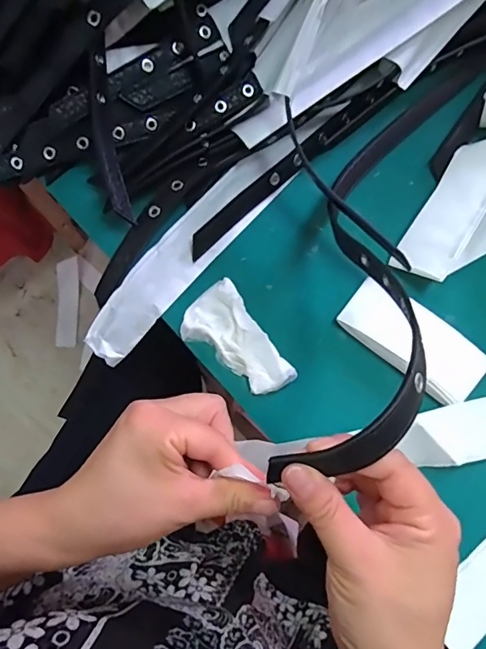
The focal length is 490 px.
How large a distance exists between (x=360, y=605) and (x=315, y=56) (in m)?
0.41

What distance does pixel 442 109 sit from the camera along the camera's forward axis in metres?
0.46

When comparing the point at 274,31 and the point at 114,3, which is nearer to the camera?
the point at 114,3

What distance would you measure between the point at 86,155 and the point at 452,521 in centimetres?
38.3

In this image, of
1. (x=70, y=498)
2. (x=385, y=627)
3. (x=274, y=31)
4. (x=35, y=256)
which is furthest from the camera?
(x=35, y=256)

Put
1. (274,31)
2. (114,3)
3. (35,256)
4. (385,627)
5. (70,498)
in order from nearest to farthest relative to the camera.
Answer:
(385,627), (70,498), (114,3), (274,31), (35,256)

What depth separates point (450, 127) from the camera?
45.1cm

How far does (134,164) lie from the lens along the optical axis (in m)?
0.41

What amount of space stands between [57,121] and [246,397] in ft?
0.89

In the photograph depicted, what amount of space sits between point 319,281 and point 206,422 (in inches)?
7.34

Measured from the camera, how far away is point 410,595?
8.22 inches

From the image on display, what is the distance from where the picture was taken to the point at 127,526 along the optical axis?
0.24 meters

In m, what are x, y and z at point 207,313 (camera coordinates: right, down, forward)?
(-0.029, -0.009, 0.398)

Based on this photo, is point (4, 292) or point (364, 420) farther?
point (4, 292)

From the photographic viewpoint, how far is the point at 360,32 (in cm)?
42.4

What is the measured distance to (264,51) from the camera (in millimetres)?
413

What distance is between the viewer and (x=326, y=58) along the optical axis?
418mm

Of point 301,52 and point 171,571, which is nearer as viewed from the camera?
point 301,52

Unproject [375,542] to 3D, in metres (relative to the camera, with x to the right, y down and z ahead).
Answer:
(0.060, 0.098, 0.218)

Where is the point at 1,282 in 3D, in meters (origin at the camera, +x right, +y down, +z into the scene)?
(-0.592, -0.102, 1.186)

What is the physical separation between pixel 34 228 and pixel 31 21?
821mm

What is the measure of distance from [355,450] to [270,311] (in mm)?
200

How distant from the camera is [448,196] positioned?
0.41m
